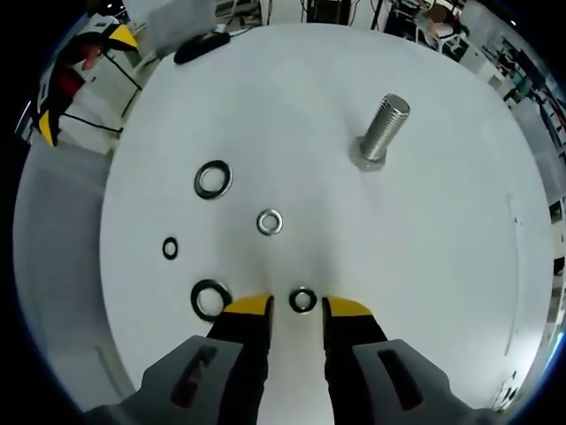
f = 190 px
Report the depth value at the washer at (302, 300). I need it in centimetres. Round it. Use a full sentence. The washer at (302, 300) lies at roughly 12 centimetres from the camera.
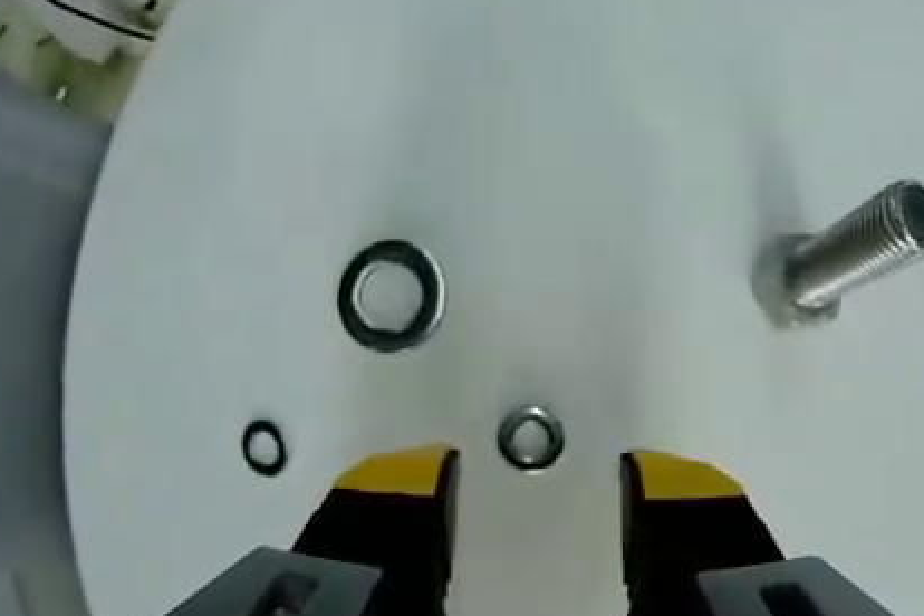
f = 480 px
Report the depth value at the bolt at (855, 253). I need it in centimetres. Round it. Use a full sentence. The bolt at (855, 253) lies at roughly 9 centimetres from the camera.
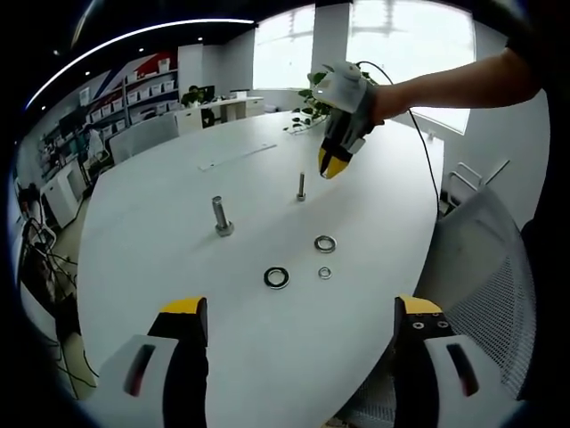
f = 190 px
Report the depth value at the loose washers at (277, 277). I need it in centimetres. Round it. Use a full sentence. The loose washers at (277, 277) lies at roughly 24 centimetres from the camera.
